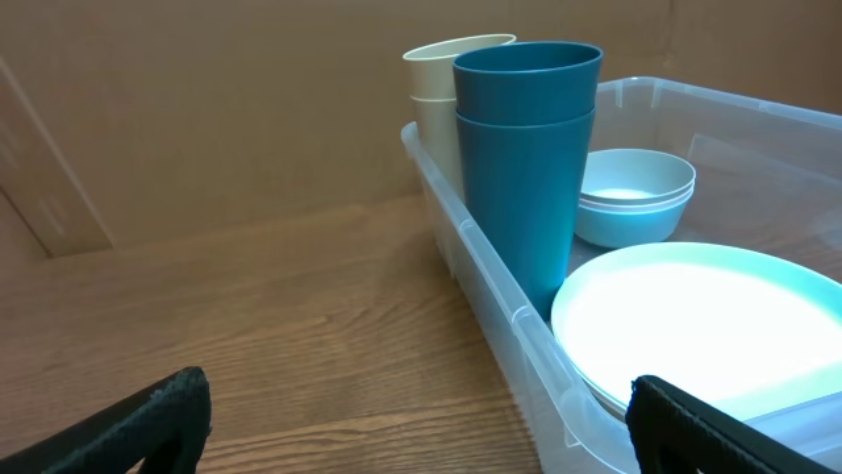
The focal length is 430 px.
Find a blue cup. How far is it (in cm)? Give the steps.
Position in the image: (524, 80)
Endpoints: (456, 87), (596, 80)
Size in pixels = √((596 − 456)² + (87 − 80)²) = 140 px
Physical size ≈ 7.9 cm
Distance = focal length × physical size ÷ size in pixels = 430 × 7.9 ÷ 140 = 24.3 cm
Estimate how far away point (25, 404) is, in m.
0.360
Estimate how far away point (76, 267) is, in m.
0.584
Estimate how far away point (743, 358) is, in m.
0.265
